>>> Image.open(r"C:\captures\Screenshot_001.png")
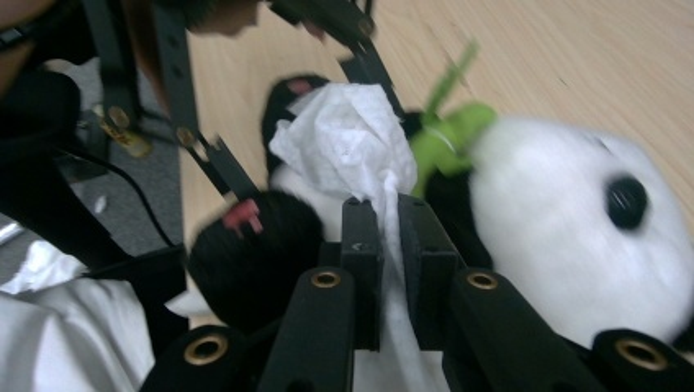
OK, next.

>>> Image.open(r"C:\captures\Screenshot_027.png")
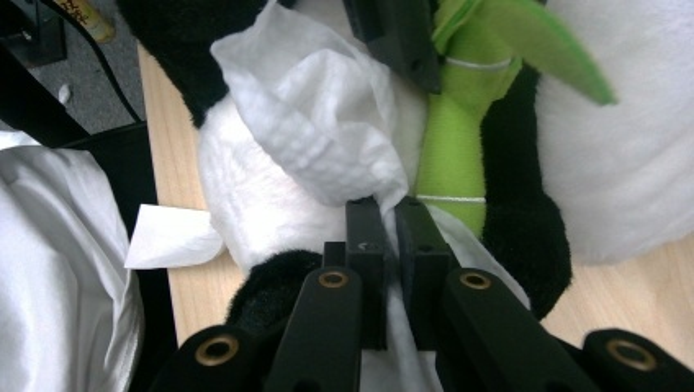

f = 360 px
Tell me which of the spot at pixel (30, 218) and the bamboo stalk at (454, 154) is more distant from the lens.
The spot at pixel (30, 218).
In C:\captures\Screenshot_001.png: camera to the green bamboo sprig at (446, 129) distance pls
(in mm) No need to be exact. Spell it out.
One hundred sixty-four millimetres.
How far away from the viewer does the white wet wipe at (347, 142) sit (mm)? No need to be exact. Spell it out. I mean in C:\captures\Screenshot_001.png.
Ninety-five millimetres.
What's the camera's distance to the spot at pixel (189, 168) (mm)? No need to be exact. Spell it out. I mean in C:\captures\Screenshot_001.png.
Three hundred four millimetres.
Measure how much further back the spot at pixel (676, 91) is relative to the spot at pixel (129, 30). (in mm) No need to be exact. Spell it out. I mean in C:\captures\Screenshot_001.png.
One hundred seventy-one millimetres.
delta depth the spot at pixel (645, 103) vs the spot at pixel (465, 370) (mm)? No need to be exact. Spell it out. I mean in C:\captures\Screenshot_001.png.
Two hundred thirty-three millimetres.
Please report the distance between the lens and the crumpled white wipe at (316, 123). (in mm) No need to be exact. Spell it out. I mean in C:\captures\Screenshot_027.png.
Sixty-eight millimetres.
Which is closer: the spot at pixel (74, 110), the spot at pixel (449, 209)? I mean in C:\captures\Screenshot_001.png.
The spot at pixel (449, 209).
